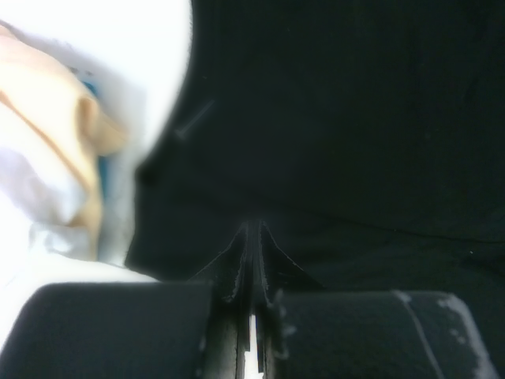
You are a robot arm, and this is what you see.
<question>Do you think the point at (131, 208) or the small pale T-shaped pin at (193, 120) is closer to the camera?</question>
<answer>The small pale T-shaped pin at (193, 120)</answer>
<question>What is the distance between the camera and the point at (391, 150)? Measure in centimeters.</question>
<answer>Approximately 18.2 centimeters</answer>
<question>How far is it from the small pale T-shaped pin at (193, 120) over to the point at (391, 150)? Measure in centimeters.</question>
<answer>Approximately 12.7 centimeters</answer>
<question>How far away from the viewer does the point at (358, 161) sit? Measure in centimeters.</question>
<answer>Approximately 18.7 centimeters</answer>
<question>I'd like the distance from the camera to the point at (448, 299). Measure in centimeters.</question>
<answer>Approximately 3.3 centimeters</answer>
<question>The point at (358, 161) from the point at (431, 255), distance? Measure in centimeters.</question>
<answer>Approximately 7.5 centimeters</answer>
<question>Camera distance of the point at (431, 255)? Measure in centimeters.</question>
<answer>Approximately 19.1 centimeters</answer>
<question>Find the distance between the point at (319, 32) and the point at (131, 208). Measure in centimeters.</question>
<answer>Approximately 18.2 centimeters</answer>
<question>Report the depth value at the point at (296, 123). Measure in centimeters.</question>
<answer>Approximately 19.1 centimeters</answer>
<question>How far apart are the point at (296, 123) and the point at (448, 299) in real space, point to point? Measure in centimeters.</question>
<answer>Approximately 16.6 centimeters</answer>
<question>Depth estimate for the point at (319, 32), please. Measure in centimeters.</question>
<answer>Approximately 17.5 centimeters</answer>
